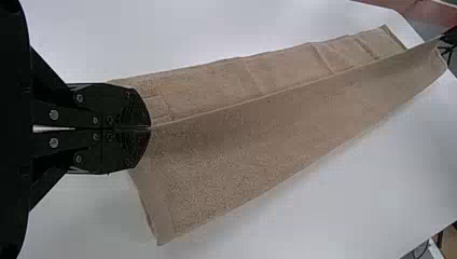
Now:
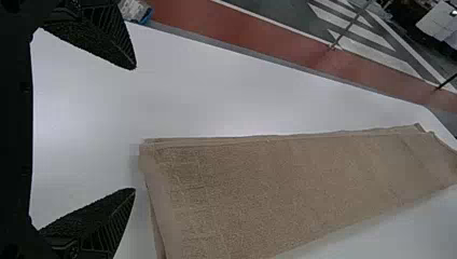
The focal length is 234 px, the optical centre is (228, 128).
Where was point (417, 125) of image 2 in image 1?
[384, 27]
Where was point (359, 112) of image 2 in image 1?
[323, 20]
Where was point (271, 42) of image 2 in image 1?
out of view
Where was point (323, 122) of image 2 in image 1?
[284, 32]
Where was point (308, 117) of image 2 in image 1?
[267, 27]
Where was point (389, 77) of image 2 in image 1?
out of view
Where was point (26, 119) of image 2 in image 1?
on the gripper
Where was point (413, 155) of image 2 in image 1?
[376, 57]
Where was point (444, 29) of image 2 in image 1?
out of view
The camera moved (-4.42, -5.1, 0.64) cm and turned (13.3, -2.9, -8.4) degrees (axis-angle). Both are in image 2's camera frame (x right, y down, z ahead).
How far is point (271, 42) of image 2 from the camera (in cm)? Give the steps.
Match in image 1: out of view, so can't triangulate
Depth ≈ 259.1 cm
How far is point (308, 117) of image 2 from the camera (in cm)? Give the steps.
Match in image 1: (267, 27)
Lens distortion: small
Corrected for the turn = (267, 27) rotated by (-13.3, 2.9, 8.4) degrees = (286, 93)
Disparity in y = 93 − 117 = -24 px
Pixels from centre = 93 − 128 = -35 px
Depth = (focal length × move down − pixels from centre × move ahead) ÷ disparity = (234 × (-5.1) − (-35) × 0.64) ÷ (-24) = (-1193.4 − (-22.4)) ÷ (-24) = -1171 ÷ (-24) = 48.8 cm
